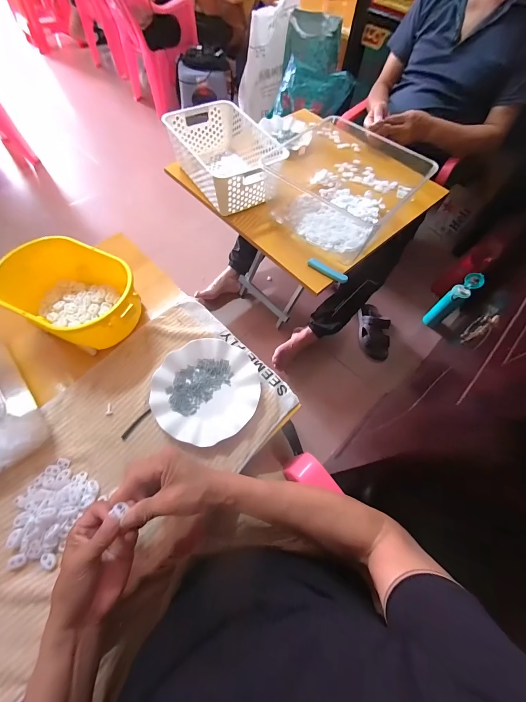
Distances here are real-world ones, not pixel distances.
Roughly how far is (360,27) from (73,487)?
1856 mm

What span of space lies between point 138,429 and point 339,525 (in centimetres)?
33.9

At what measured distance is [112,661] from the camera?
1.213 feet

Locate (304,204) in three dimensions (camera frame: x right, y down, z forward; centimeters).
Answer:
(11.4, -39.5, 75.7)

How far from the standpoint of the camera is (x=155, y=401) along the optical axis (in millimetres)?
471

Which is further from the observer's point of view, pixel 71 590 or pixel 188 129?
pixel 188 129

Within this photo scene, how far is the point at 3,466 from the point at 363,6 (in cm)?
186.4

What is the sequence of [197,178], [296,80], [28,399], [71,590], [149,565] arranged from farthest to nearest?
[296,80]
[197,178]
[28,399]
[149,565]
[71,590]

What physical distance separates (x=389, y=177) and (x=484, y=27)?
1.573 feet

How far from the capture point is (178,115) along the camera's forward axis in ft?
2.451

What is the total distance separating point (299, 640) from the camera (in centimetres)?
31.5

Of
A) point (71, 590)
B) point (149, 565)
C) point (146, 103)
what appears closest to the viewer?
point (71, 590)

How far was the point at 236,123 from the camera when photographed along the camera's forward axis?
80.0 cm

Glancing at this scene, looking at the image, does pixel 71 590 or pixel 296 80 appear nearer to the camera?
pixel 71 590

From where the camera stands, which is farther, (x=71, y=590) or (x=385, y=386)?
(x=385, y=386)

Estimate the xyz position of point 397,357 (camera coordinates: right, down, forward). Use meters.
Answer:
(0.655, 0.033, 1.364)

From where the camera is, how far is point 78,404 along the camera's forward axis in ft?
1.564

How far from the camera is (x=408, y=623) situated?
11.39 inches

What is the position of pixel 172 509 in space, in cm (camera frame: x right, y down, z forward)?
(-10.6, 18.5, 32.8)

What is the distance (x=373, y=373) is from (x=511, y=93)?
0.945 meters

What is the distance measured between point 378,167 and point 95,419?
101.2cm

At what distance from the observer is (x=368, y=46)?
3.892 ft

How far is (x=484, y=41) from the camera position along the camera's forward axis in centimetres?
81.9
